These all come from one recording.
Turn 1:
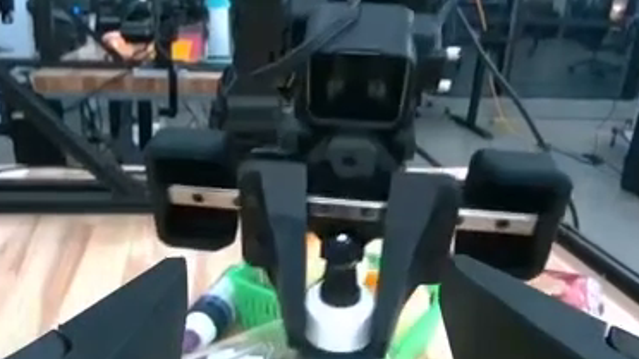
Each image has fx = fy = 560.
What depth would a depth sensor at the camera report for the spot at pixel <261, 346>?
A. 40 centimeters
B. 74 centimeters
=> A. 40 centimeters
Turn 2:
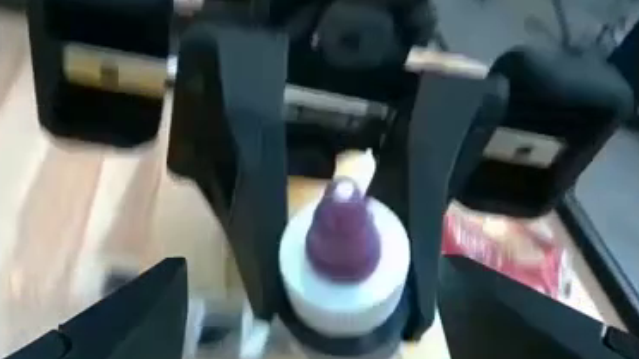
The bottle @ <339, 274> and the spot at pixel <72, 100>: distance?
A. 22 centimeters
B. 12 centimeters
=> B. 12 centimeters
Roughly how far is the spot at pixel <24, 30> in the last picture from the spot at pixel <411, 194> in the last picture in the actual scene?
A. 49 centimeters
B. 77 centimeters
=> A. 49 centimeters
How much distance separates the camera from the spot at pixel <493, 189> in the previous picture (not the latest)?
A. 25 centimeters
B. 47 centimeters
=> A. 25 centimeters
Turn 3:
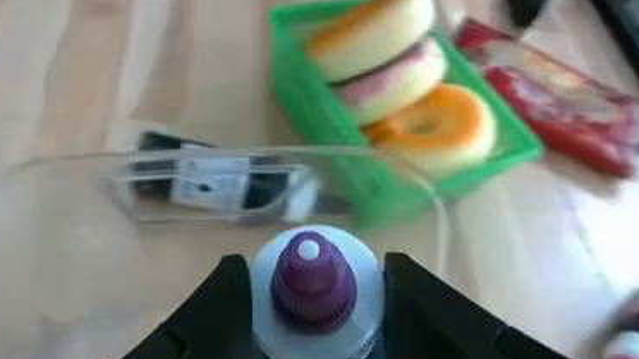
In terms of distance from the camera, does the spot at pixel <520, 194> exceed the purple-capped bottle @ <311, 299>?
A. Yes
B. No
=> A. Yes
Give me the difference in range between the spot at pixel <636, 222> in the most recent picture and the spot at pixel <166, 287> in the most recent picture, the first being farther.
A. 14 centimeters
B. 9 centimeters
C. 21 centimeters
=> A. 14 centimeters
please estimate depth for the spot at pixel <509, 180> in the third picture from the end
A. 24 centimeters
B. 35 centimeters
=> A. 24 centimeters
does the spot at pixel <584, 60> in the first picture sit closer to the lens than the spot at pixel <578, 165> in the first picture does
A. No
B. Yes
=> A. No
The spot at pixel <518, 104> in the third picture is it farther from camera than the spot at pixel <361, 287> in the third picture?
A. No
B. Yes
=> B. Yes
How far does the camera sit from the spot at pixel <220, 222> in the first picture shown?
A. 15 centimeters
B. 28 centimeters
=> B. 28 centimeters
